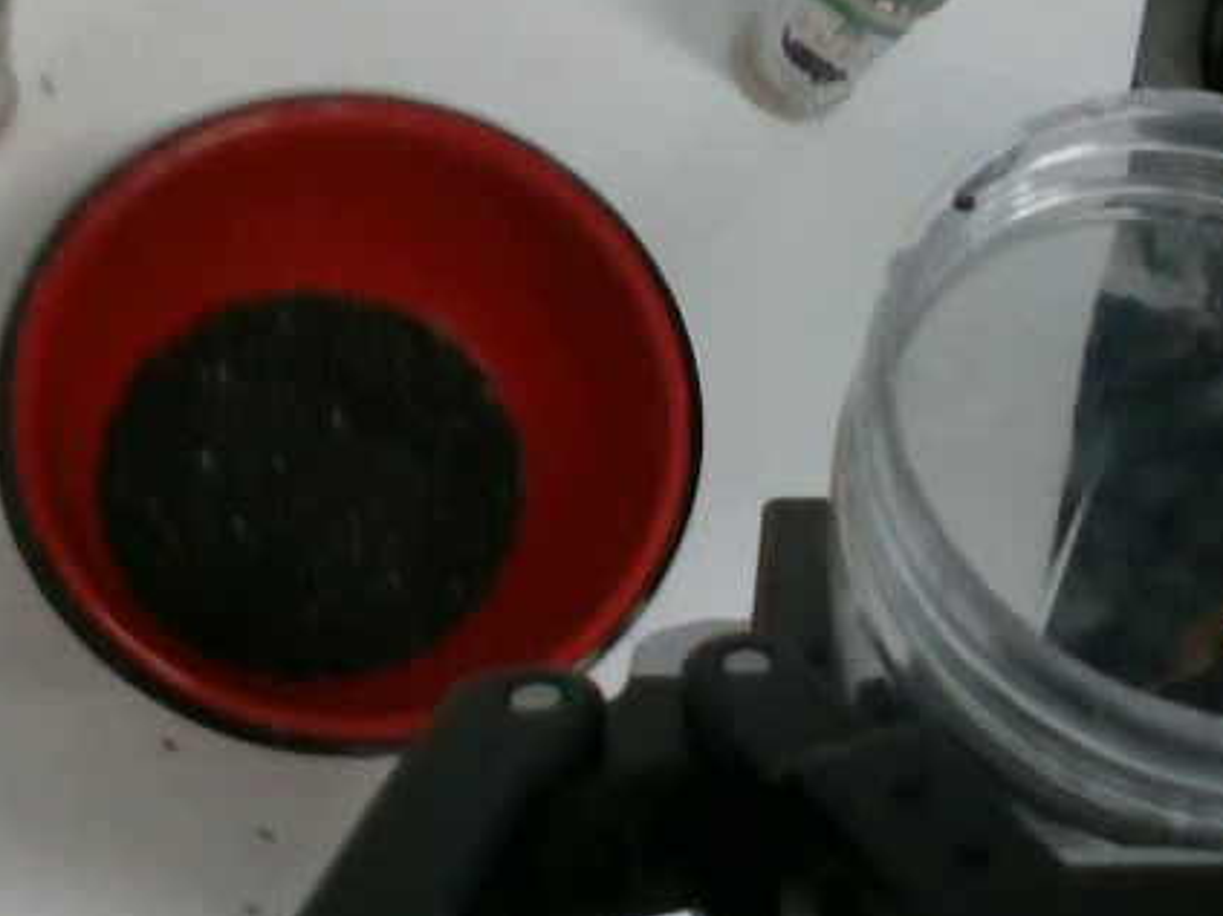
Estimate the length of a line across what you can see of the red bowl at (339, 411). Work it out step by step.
True size ~ 15.4 cm
Opposite edges: (24, 554), (658, 272)
Size in the image = sqrt((658 - 24)**2 + (554 - 272)**2) = 694 px
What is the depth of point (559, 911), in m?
0.137
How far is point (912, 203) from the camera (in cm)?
53.2
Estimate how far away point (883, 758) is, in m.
0.122
